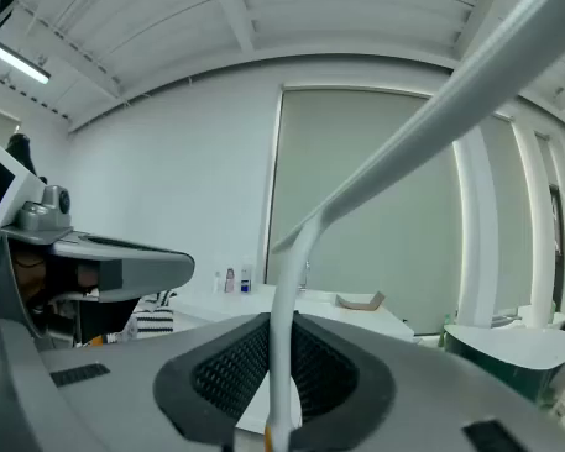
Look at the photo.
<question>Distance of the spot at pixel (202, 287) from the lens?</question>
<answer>Roughly 125 centimetres</answer>
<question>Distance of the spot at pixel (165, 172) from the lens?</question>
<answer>Roughly 145 centimetres</answer>
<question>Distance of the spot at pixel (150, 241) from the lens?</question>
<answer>Roughly 139 centimetres</answer>
